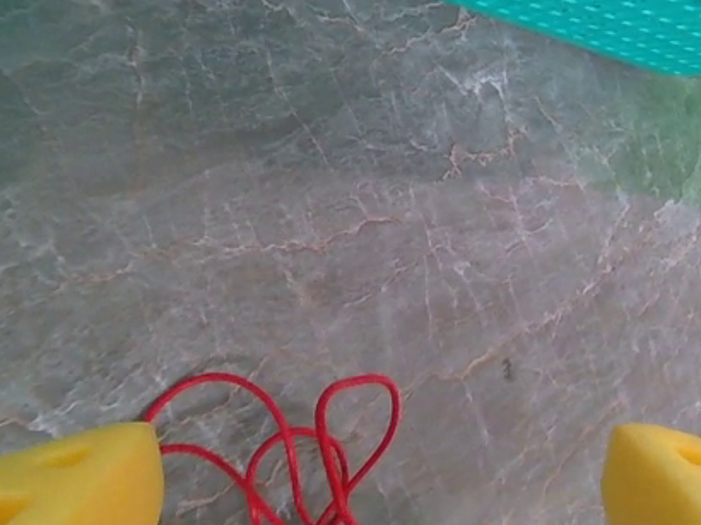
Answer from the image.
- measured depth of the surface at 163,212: 16.5 centimetres
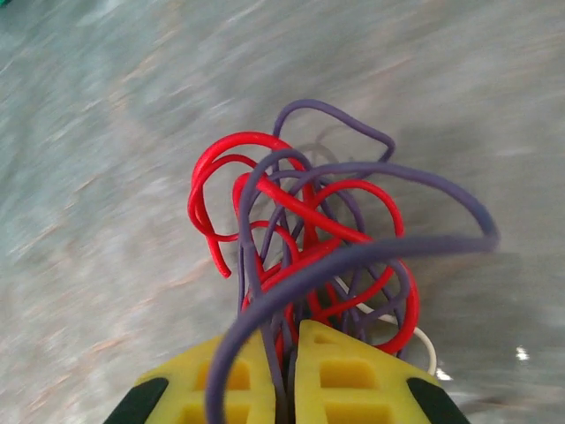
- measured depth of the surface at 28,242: 15.2 centimetres
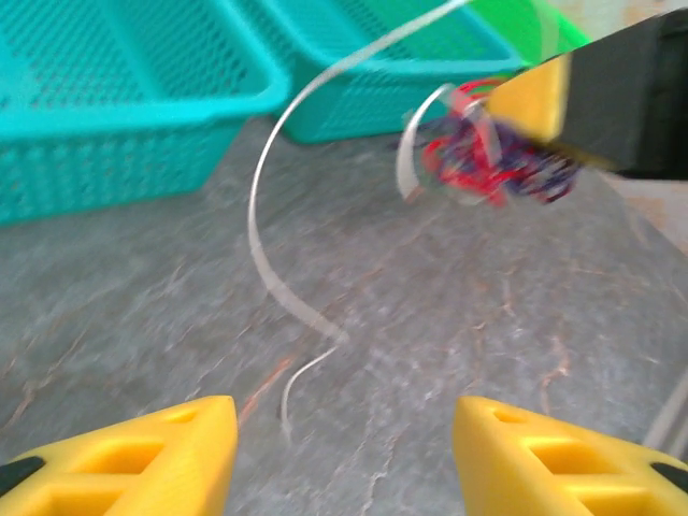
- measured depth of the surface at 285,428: 23.9 centimetres
